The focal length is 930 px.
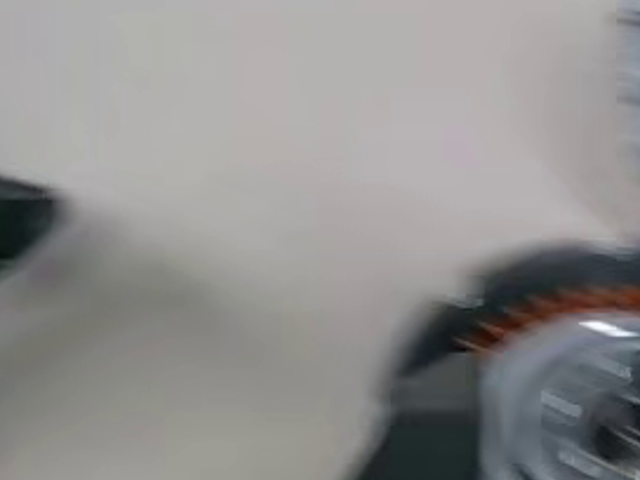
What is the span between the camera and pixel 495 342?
17.5 centimetres

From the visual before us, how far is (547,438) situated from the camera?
152mm

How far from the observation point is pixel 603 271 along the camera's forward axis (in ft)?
0.607

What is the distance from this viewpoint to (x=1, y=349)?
23.3 cm

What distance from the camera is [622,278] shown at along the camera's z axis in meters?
0.184
